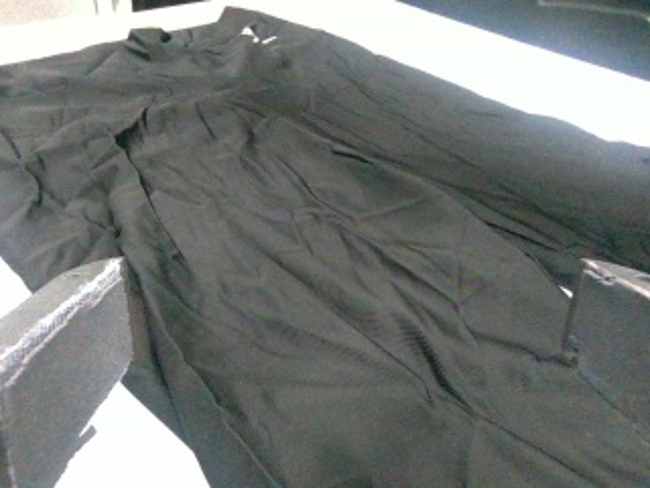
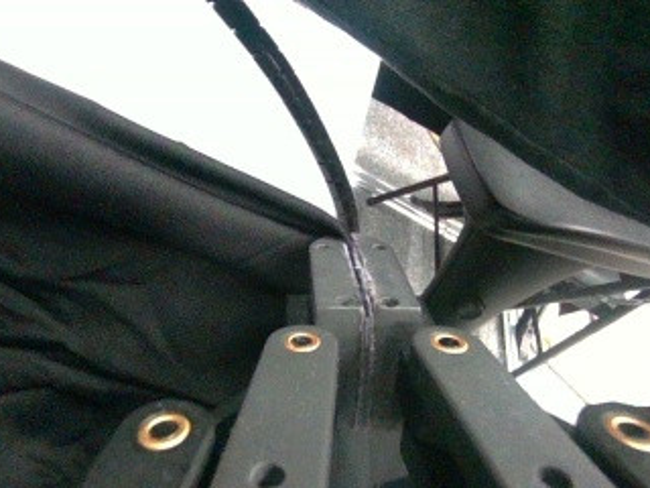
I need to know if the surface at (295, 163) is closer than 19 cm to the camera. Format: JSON {"result": false}
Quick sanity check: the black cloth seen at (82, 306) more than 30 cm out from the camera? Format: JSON {"result": false}
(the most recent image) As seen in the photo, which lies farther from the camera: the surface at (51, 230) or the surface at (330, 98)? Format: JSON {"result": "surface at (330, 98)"}
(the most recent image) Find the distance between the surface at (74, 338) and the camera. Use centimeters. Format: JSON {"result_cm": 13.5}
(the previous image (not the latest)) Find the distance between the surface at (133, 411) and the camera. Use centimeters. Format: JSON {"result_cm": 14.6}
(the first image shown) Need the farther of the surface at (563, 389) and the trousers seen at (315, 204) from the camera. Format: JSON {"result": "trousers seen at (315, 204)"}
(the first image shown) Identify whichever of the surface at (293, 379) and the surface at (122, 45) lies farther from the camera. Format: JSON {"result": "surface at (122, 45)"}
